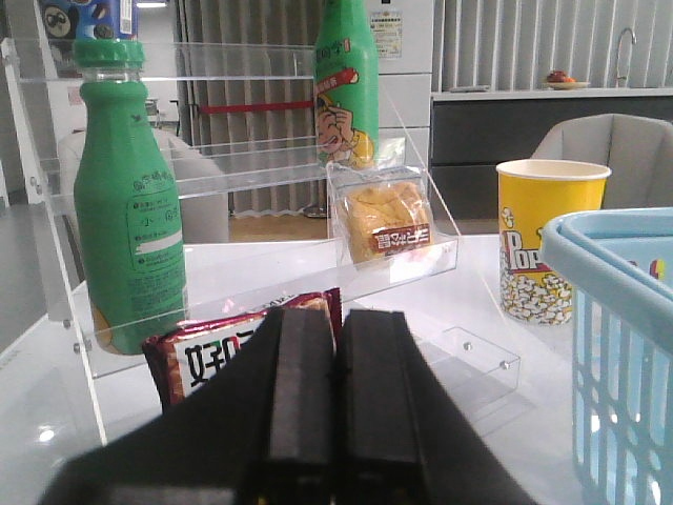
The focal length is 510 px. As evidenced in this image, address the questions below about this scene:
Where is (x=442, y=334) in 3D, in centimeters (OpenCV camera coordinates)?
(12.0, 12.1, 59.3)

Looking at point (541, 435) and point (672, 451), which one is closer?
point (672, 451)

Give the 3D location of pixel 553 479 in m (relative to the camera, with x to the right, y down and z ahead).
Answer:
(0.157, 0.181, 0.377)

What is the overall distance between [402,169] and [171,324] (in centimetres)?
26.4

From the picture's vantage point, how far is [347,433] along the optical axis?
0.074 meters

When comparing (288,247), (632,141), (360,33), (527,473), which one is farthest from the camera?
(632,141)

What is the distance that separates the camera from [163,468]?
2.43 inches

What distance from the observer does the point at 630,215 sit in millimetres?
355

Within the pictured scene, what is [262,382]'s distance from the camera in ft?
0.279

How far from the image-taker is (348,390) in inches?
3.30

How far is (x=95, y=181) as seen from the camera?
0.329 meters

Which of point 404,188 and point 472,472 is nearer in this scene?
point 472,472

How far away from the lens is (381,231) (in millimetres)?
468

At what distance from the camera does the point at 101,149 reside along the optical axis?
0.328m

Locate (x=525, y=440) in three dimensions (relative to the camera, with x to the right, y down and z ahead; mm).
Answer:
(151, 169, 417)

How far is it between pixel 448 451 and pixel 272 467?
0.024m

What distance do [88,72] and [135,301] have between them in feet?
0.486

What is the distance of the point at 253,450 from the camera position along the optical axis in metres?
0.068

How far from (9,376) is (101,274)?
279 mm

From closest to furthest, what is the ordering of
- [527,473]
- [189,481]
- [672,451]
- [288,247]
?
[189,481] → [672,451] → [527,473] → [288,247]

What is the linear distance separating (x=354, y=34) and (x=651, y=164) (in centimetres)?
135.5

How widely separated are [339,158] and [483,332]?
26.7 centimetres

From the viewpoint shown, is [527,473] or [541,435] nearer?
[527,473]
